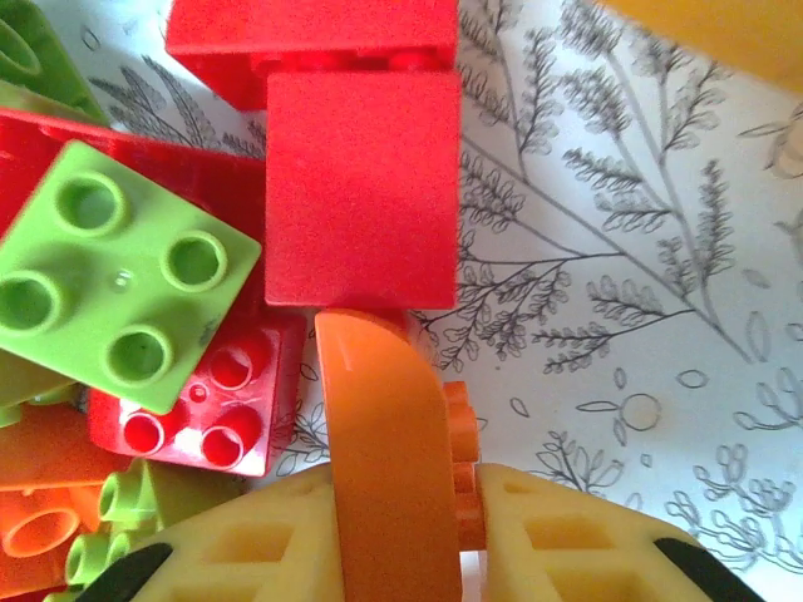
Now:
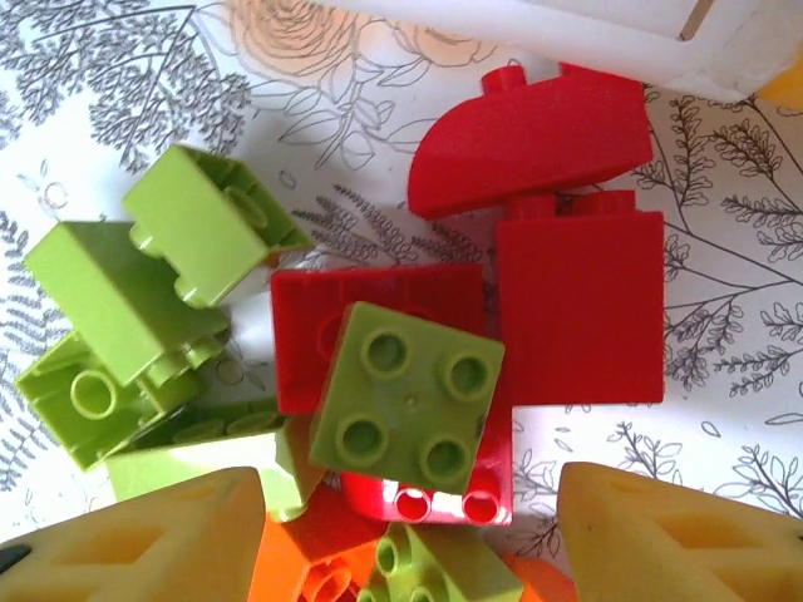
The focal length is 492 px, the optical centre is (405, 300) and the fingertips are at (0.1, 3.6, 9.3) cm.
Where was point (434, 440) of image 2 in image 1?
[128, 330]
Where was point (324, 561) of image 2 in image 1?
[22, 489]
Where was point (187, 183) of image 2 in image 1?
out of view
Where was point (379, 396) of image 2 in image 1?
[67, 258]
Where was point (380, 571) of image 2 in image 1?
[99, 514]
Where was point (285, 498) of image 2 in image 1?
out of view
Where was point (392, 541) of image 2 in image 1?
[118, 477]
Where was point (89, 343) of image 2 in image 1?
out of view
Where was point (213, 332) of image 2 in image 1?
out of view
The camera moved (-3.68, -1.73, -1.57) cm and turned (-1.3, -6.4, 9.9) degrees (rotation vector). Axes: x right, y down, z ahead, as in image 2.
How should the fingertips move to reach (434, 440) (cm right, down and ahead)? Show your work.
Match in image 1: (128, 330)
Lens distortion: small
With the camera's turn undone = (128, 330) rotated by (1.3, 6.4, -9.9) degrees = (204, 358)
Parallax in x = 204 − 434 = -230 px
Pixels from centre = 204 − 405 = -201 px
Depth = (focal length × move right − pixels from centre × move ahead) ÷ parallax = (492 × (-3.68) − (-201) × (-1.57)) ÷ (-230) = (-1810.56 − 315.57) ÷ (-230) = -2126.13 ÷ (-230) = 9.2 cm
Right of the camera = (x − centre x) × depth ÷ focal length = (434 − 405) × 9.2 ÷ 492 = 0.5 cm
Down from the camera = (y − centre y) × depth ÷ focal length = (440 − 300) × 9.2 ÷ 492 = 2.6 cm
From the fingertips = (right, down, depth) − fingertips = (0.5, 2.6, 9.2) − (0.1, 3.6, 9.3) = (0.4, -1.0, -0.1) cm
Between the fingers? yes
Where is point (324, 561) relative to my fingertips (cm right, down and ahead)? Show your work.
Match in image 1: (22, 489)
Lens distortion: small
With the camera's turn undone = (22, 489) rotated by (1.3, 6.4, -9.9) degrees = (139, 517)
Parallax in x = 139 − 324 = -185 px
Pixels from centre = 139 − 405 = -266 px
Depth = (focal length × move right − pixels from centre × move ahead) ÷ parallax = (492 × (-3.68) − (-266) × (-1.57)) ÷ (-185) = (-1810.56 − 417.62) ÷ (-185) = -2228.18 ÷ (-185) = 12.0 cm
Right of the camera = (x − centre x) × depth ÷ focal length = (324 − 405) × 12.0 ÷ 492 = -2.0 cm
Down from the camera = (y − centre y) × depth ÷ focal length = (561 − 300) × 12.0 ÷ 492 = 6.4 cm
From the fingertips = (right, down, depth) − fingertips = (-2.0, 6.4, 12.0) − (0.1, 3.6, 9.3) = (-2.1, 2.8, 2.7) cm
Between the fingers? no
